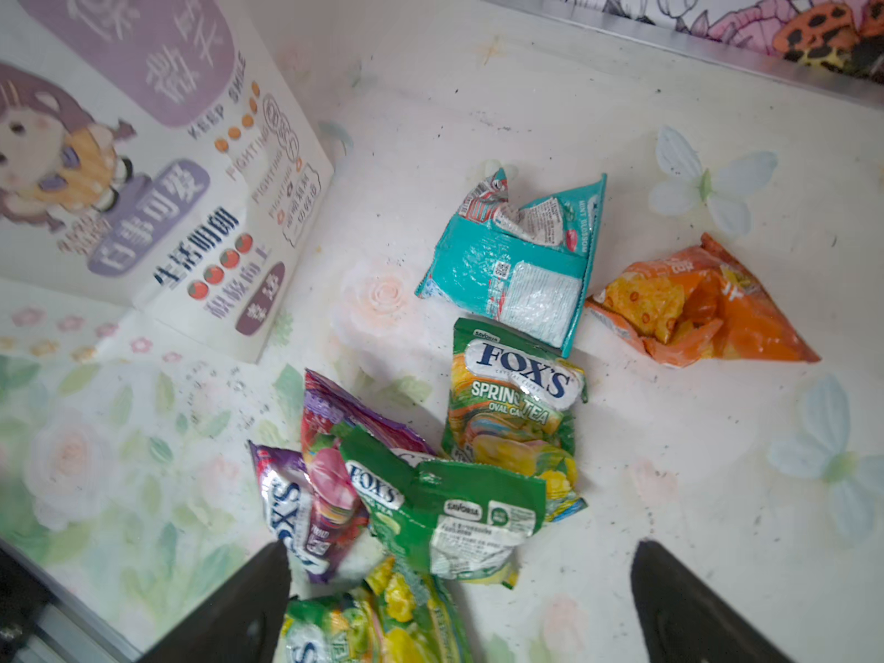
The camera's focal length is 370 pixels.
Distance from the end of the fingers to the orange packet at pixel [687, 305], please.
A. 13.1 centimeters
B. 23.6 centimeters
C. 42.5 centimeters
B. 23.6 centimeters
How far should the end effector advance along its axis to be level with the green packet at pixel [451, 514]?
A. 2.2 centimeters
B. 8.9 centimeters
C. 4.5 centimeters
B. 8.9 centimeters
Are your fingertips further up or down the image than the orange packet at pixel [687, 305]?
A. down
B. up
A. down
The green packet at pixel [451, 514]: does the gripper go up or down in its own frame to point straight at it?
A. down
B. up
A. down
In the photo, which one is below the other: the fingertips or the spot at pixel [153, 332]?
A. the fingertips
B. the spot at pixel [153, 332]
A. the fingertips
